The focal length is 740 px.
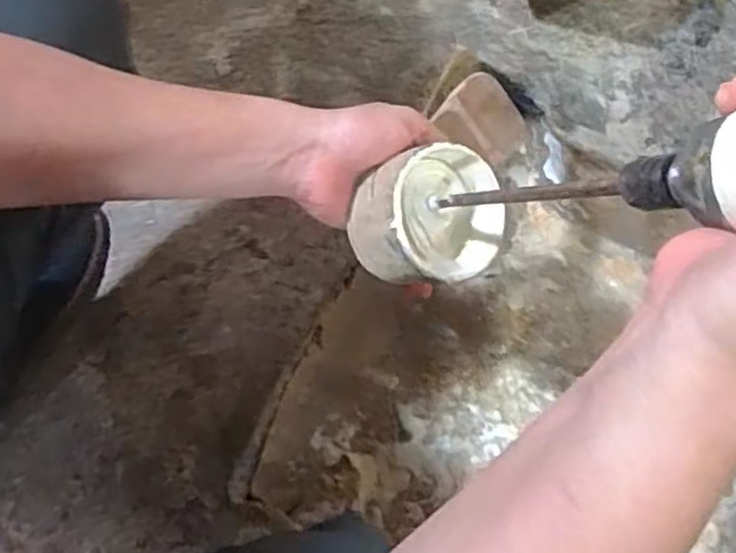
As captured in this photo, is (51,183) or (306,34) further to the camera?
(306,34)

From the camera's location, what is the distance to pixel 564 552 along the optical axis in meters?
0.20

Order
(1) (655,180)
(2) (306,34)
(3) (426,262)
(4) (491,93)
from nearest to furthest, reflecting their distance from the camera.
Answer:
(1) (655,180) → (3) (426,262) → (4) (491,93) → (2) (306,34)

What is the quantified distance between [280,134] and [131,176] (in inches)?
3.13

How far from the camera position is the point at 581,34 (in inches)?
28.49

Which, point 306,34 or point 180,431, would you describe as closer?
point 180,431

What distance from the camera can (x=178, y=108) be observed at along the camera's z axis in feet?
1.28

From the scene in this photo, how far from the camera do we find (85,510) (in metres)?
0.68

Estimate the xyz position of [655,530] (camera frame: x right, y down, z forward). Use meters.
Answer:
(0.073, 0.061, 0.195)

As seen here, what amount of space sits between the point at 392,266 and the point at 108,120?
0.564 feet

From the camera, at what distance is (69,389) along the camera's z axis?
0.70 metres

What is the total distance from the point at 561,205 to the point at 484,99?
18.5 cm

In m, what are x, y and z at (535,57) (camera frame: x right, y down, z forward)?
(0.172, -0.227, 0.726)

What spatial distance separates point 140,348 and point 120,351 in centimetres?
1.8

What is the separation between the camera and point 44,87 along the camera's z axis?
0.36 meters

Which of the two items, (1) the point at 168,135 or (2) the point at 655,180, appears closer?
(2) the point at 655,180

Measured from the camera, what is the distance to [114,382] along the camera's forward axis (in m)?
0.70

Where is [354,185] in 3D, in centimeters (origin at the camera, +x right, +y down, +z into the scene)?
(-0.7, -5.6, 43.9)

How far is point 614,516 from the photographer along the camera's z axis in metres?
0.20

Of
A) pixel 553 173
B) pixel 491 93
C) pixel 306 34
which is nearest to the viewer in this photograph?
pixel 491 93

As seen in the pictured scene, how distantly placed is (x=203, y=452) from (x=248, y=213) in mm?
210

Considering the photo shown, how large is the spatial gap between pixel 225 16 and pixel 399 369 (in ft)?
1.36

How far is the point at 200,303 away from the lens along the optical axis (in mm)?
704
